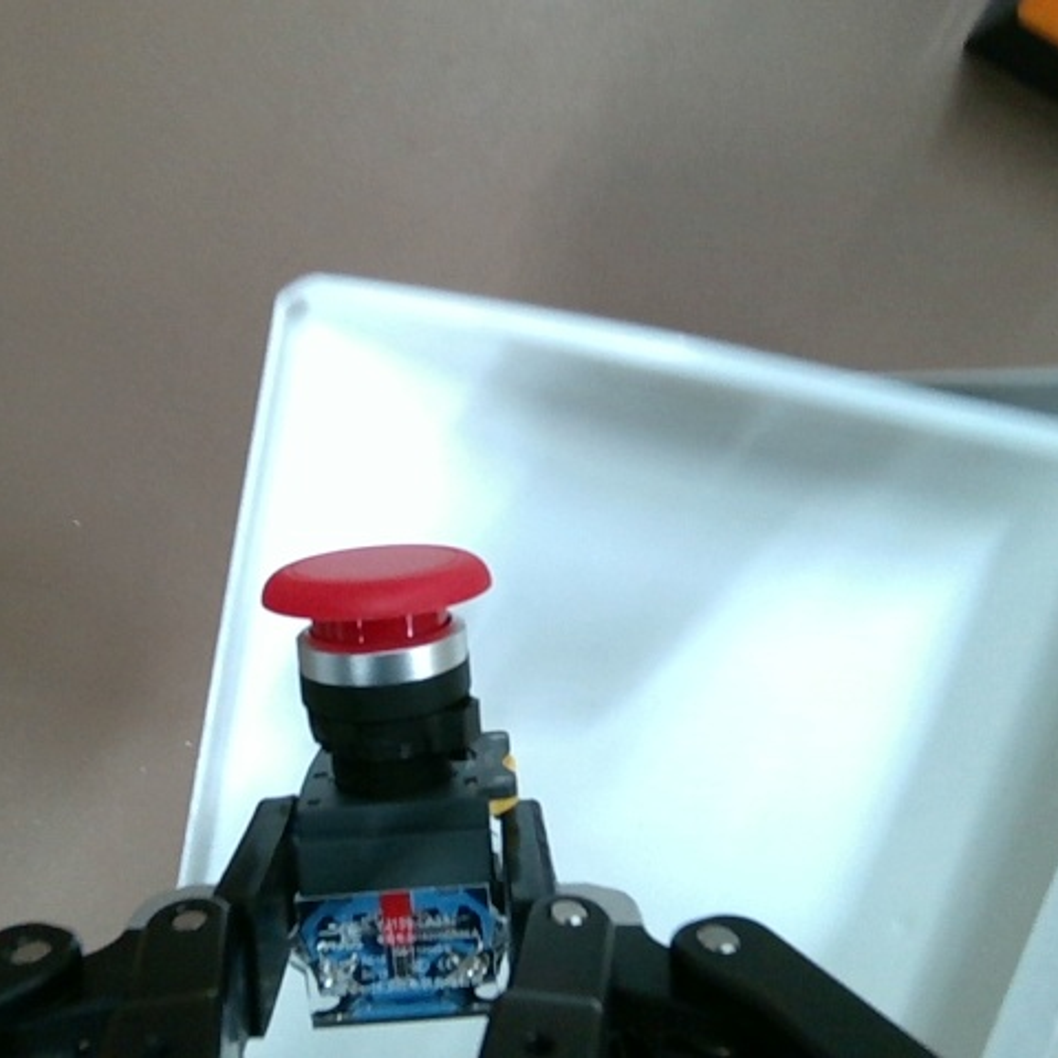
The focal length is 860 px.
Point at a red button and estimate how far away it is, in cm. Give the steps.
Location: (389, 596)
Edge pixels: (273, 611), (487, 584)
Size in the image = sqrt((487 - 273)**2 + (611 - 584)**2) = 216 px
Real size ~ 3.8 cm
Depth = focal length * real size / size in the image = 860 * 3.8 / 216 = 15.1 cm
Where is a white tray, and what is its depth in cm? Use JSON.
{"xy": [814, 627], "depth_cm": 27.7}
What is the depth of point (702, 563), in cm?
27.6
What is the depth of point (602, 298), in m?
0.34
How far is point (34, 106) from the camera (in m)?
0.33
